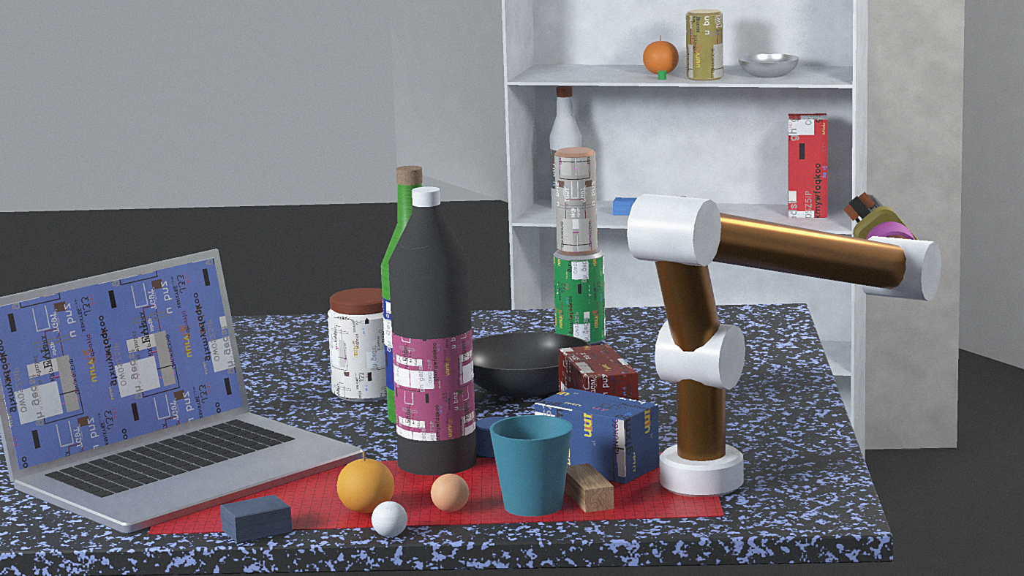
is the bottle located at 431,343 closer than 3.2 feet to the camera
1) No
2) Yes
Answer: 1
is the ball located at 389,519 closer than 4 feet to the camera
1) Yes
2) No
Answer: 2
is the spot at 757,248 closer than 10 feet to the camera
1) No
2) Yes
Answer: 2
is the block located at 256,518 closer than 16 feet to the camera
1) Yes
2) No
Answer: 1
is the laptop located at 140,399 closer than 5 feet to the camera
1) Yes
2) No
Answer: 2
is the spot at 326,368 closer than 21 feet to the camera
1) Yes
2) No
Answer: 1
